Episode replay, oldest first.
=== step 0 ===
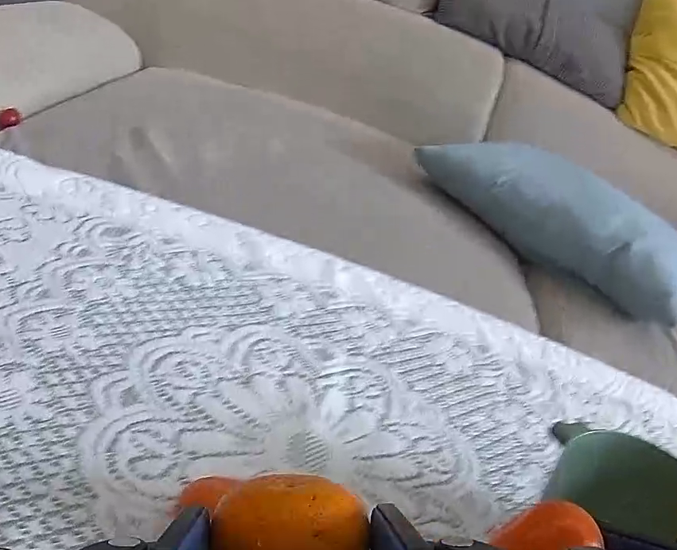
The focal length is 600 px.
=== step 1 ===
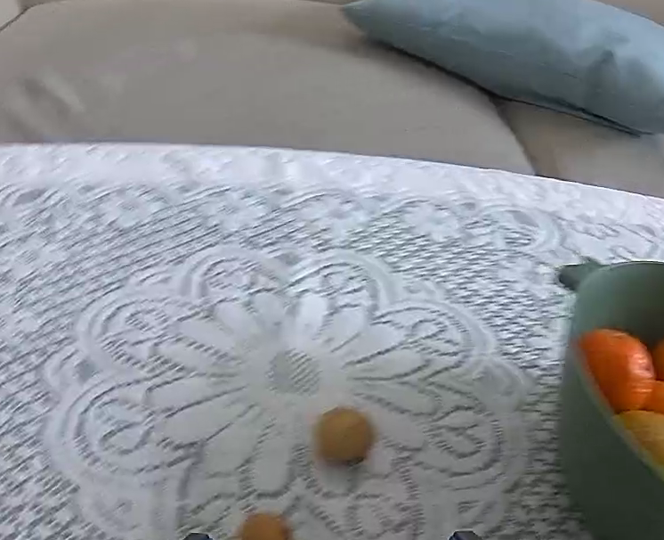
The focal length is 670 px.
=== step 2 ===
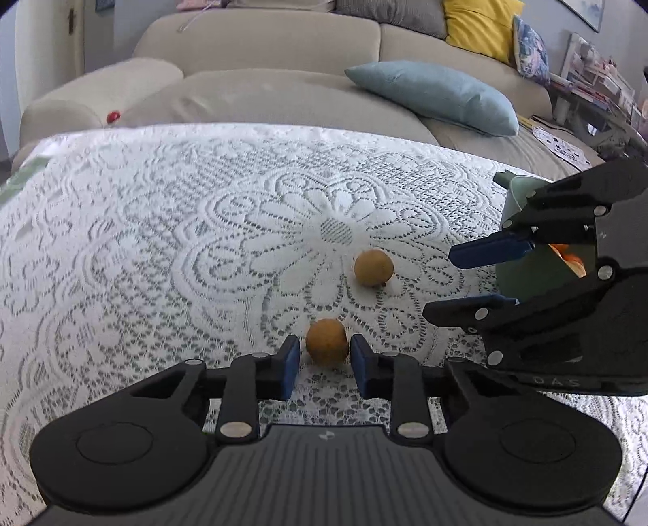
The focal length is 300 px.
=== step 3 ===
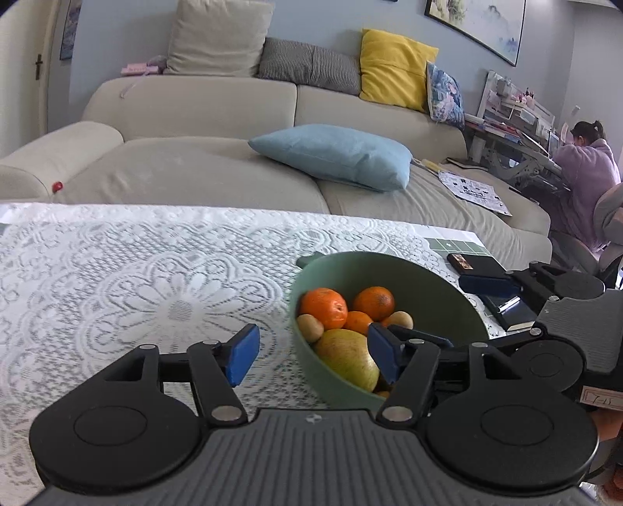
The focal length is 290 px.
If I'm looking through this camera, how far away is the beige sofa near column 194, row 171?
25.8 in
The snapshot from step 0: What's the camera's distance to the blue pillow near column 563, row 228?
30.7 in
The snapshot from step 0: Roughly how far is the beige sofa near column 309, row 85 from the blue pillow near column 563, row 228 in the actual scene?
25.8 in
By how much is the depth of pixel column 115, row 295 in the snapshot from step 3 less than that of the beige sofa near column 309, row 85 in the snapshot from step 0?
36.1 in
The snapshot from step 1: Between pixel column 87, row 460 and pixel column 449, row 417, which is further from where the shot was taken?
pixel column 449, row 417
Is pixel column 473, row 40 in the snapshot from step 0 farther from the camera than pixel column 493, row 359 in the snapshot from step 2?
yes
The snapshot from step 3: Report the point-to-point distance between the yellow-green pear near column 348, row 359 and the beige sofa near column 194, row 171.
24.2 in
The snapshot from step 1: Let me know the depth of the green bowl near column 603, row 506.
9.7 in
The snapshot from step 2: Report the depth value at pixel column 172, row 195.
10.4 in
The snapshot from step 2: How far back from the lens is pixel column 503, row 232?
6.0 in
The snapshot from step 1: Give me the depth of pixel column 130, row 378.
13.0 in
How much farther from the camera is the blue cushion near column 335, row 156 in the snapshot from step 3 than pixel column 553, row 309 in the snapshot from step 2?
25.0 in
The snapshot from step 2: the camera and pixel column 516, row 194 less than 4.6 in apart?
no
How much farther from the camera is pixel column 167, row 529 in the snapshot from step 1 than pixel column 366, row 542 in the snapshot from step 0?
4.9 in
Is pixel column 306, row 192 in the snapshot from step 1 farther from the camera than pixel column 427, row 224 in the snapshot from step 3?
no
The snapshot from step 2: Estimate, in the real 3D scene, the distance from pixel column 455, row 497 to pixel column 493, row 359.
3.2 in
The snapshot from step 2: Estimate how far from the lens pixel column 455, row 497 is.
1.5 in
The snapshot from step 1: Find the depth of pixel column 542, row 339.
15.9 in
